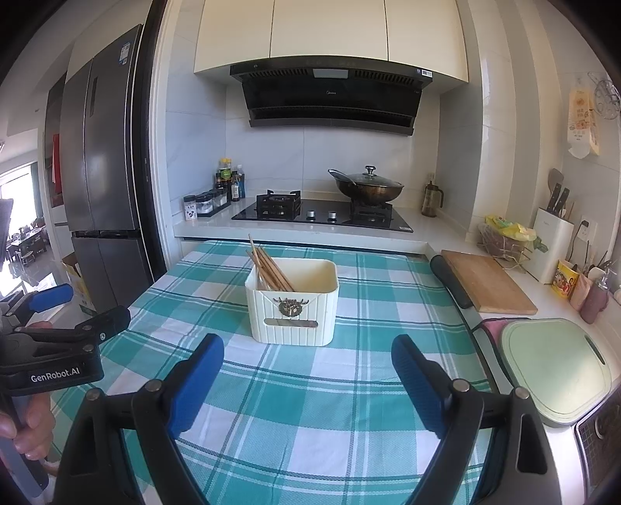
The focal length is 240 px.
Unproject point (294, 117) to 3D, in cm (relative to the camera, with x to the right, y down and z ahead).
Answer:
(-6.4, -79.6, 107.5)

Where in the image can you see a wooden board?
[486,285]

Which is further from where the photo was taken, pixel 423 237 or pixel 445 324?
pixel 423 237

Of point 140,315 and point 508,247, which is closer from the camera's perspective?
point 140,315

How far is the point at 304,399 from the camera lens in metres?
0.342

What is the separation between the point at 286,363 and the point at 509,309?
0.519 m

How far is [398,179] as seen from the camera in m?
1.246

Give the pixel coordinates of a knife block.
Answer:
(550, 244)

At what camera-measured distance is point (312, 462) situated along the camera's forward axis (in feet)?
0.798

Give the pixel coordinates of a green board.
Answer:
[555,368]

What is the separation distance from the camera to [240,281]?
649 millimetres

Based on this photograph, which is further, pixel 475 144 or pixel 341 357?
pixel 475 144

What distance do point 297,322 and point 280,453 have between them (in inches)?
9.00

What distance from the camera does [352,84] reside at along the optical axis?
34.47 inches

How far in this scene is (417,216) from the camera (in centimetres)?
115.4

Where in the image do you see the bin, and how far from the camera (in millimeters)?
(293, 310), 406 millimeters

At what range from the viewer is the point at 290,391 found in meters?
0.354

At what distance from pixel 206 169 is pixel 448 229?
1.259 meters

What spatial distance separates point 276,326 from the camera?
0.428 m

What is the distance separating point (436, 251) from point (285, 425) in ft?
2.324

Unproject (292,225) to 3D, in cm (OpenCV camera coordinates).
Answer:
(-5.6, -16.7, 91.2)
